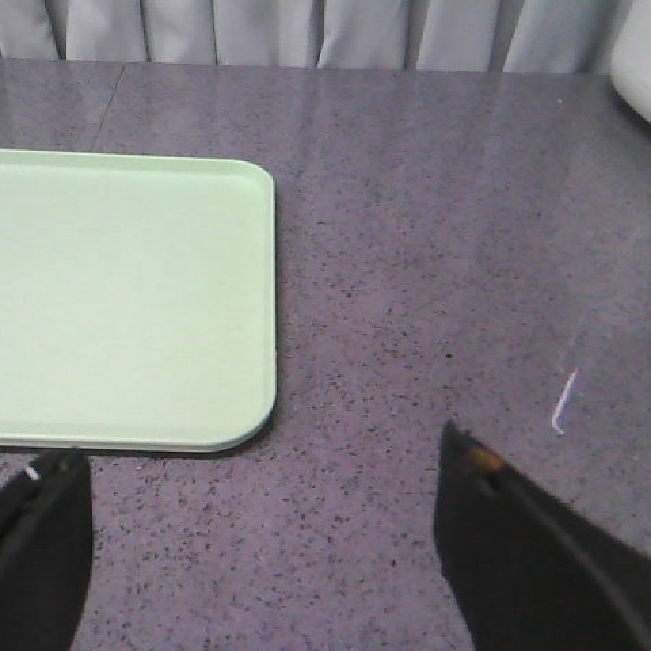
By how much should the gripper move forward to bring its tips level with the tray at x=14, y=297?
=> Approx. 10.3 in
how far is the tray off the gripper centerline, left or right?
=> Left: 5.4 in
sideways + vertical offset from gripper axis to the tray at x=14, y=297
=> Left: 5.4 in and down: 2.3 in
